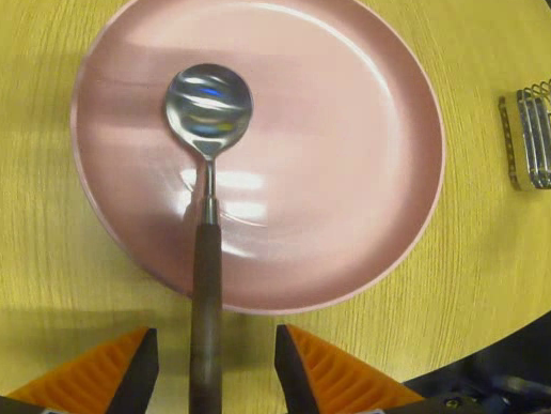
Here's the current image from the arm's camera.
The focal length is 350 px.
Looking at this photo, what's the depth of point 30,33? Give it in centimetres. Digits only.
14.3
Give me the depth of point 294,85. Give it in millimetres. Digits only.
189
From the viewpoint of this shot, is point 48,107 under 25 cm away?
yes
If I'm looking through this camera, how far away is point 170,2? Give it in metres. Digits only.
0.148
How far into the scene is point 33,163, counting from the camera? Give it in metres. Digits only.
0.145
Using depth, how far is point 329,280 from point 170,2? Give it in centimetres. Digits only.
18.8
